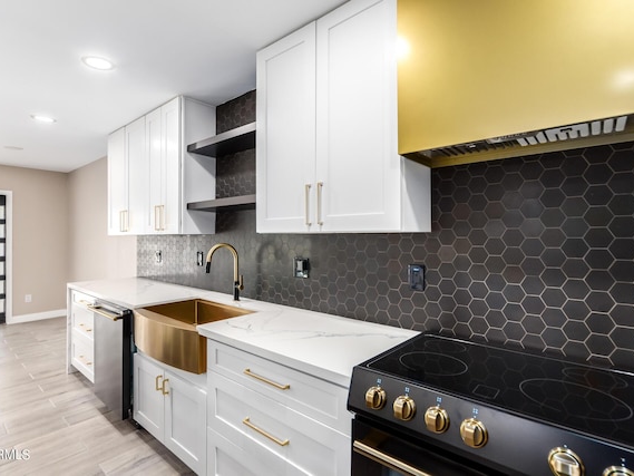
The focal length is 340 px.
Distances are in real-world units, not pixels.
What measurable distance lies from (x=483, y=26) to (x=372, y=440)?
1290 millimetres

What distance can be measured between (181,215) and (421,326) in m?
1.84

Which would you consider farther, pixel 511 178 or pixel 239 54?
pixel 239 54

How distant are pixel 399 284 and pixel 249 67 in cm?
158

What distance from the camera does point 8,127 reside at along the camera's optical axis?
3214 millimetres

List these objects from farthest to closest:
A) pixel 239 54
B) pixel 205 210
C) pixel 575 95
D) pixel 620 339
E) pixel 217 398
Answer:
pixel 205 210
pixel 239 54
pixel 217 398
pixel 620 339
pixel 575 95

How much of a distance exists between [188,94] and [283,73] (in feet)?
3.53

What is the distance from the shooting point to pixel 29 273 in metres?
5.27

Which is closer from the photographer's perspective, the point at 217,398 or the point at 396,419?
the point at 396,419

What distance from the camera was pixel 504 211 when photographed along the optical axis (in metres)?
1.38

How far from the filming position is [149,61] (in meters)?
2.02

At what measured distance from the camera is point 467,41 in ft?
3.60

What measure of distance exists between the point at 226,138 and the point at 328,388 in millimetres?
1635

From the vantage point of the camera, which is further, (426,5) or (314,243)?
(314,243)

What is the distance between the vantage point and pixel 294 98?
1.69 meters

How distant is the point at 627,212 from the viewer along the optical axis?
1150 mm

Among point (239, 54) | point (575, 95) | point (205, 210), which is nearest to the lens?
point (575, 95)

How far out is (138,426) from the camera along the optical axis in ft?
7.66

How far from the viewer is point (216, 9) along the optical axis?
1.57m

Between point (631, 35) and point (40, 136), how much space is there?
4.59 meters

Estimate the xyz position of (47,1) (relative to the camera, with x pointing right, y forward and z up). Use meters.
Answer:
(-1.20, 1.49, 1.05)

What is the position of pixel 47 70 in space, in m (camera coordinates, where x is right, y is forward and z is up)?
(-1.70, 2.12, 1.05)

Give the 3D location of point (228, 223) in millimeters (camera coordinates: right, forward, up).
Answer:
(-678, 2612, 111)
